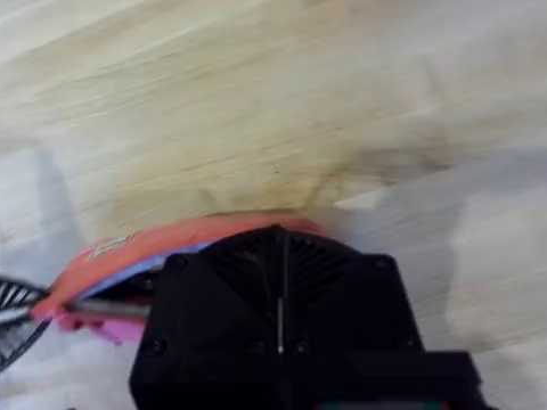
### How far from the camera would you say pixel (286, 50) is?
35.3 cm

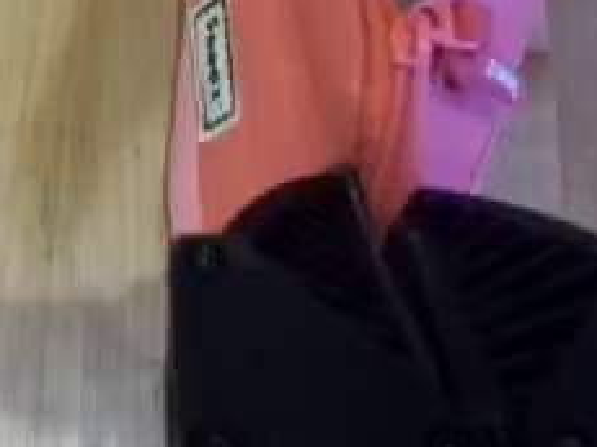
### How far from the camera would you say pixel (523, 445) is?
13.8 cm

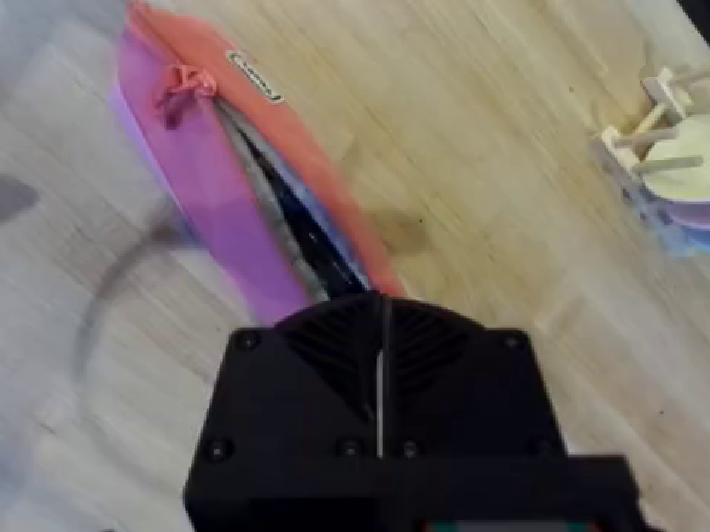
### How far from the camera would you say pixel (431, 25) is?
36.8 cm

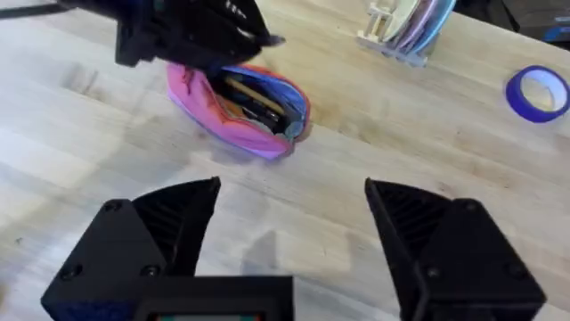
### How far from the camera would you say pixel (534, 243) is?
48.3 cm

